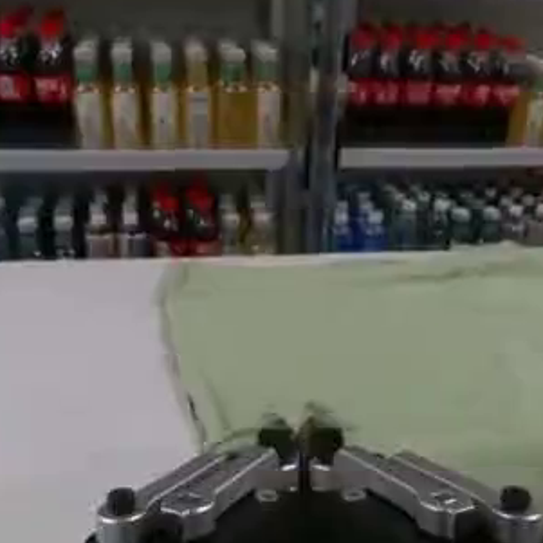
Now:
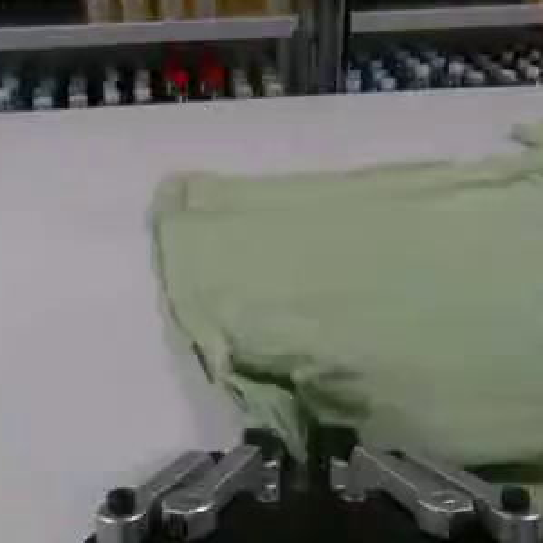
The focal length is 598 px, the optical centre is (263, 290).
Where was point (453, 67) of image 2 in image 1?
[438, 202]
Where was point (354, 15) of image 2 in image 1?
[343, 151]
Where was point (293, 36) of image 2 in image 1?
[283, 168]
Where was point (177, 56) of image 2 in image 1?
[167, 183]
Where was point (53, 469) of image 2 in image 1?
out of view
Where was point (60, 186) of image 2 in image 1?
[29, 359]
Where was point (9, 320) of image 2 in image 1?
out of view
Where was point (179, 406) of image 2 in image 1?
out of view
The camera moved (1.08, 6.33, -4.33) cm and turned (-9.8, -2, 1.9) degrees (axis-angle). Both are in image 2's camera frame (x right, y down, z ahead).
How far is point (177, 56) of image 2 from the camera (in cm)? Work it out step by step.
Match in image 1: (167, 183)
Lens distortion: small
With the camera's turn undone = (167, 183) rotated by (9.8, 2, -1.9) degrees = (179, 77)
Shift in y = 77 - 56 = 21 px
Pixels from centre = 77 - 290 = -213 px
Depth = (focal length × move down - pixels from centre × move ahead) / shift = (598 × 6.33 - (-213) × (-4.33)) / 21 = (3785.34 - 922.29) / 21 = 2863.05 / 21 = 136.3 cm
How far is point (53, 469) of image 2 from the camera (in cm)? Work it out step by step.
Match in image 1: out of view, so can't triangulate
Estimated depth ≈ 25.4 cm
